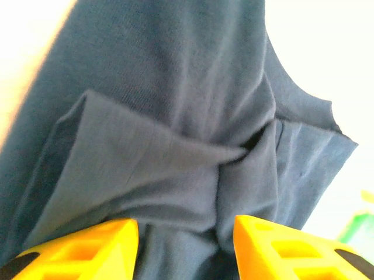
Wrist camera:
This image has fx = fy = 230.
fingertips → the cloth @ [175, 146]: 3.4 cm
